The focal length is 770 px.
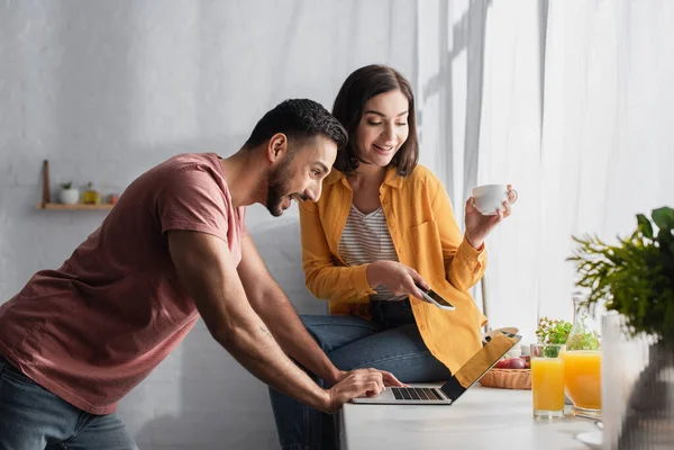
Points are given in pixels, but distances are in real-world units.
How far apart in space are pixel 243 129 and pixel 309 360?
2.11 meters

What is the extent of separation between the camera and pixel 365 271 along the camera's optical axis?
2.27 metres

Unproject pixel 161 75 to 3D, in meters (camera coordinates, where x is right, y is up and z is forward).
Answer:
(-0.88, 0.74, 3.87)

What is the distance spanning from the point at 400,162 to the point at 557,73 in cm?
56

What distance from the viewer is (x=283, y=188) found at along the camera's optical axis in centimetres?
180

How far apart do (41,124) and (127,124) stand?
1.41ft

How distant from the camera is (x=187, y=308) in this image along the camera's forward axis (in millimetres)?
1709

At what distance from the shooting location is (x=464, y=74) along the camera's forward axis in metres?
3.34

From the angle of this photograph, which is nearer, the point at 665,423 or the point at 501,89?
the point at 665,423

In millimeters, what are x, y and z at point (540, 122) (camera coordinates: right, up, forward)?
(661, 333, 2512)

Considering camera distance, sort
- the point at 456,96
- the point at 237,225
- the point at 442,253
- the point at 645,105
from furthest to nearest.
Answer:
the point at 456,96 > the point at 442,253 > the point at 237,225 > the point at 645,105

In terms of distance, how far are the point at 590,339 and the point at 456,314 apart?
39.3 inches

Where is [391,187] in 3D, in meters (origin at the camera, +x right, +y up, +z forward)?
(0.18, 0.12, 2.51)

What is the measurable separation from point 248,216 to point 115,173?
71 centimetres

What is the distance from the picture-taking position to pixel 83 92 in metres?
3.86

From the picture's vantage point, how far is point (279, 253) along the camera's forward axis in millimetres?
3768

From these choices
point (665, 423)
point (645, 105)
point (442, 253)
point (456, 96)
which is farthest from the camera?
point (456, 96)

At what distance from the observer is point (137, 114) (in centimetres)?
386

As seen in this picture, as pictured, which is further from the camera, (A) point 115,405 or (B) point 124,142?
(B) point 124,142

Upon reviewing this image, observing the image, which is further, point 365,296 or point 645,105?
point 365,296

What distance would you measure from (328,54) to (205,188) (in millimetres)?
2396

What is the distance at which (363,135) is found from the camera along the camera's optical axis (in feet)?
8.07

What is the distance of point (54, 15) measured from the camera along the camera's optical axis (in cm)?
386
